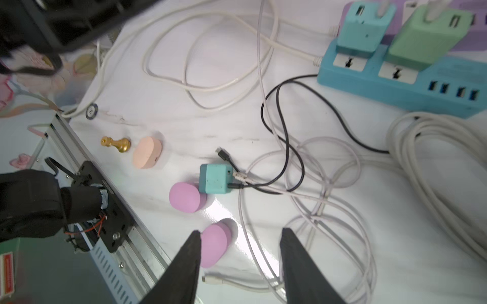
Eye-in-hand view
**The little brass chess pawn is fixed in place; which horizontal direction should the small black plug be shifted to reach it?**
Left.

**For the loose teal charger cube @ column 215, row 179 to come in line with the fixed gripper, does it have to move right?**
Yep.

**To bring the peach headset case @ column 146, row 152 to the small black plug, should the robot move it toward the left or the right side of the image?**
Right.

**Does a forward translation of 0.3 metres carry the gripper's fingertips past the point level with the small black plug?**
Yep.

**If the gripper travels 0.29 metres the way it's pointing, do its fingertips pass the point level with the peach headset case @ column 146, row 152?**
Yep.

